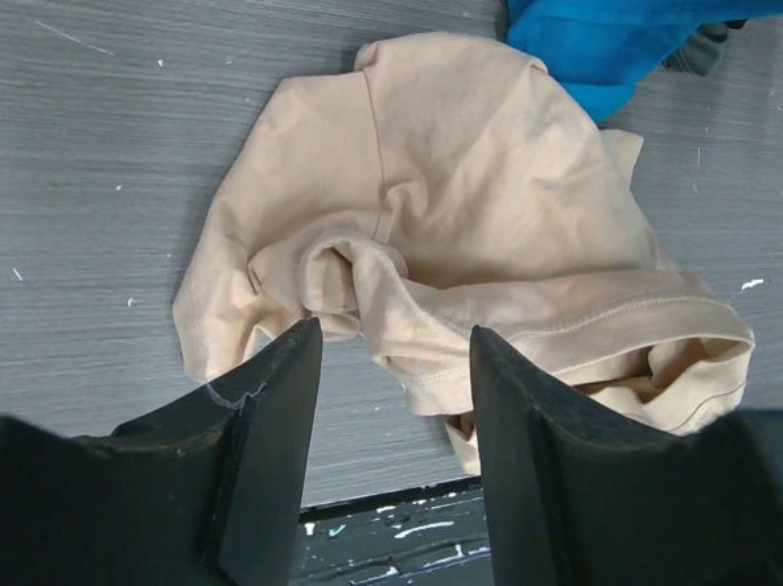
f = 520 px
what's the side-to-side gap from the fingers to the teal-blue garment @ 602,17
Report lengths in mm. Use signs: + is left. -129
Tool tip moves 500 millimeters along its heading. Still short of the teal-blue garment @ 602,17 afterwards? No.
